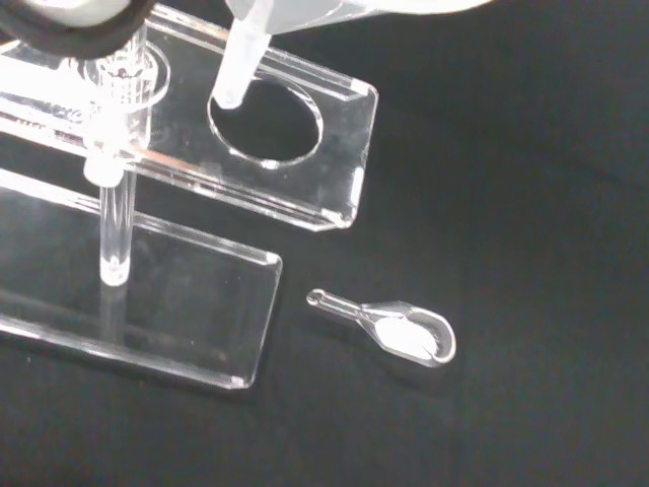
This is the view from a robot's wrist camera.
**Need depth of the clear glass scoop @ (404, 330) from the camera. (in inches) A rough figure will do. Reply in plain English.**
17in.

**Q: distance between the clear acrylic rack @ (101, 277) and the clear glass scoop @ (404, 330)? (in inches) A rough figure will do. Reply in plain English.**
Somewhere around 8in.

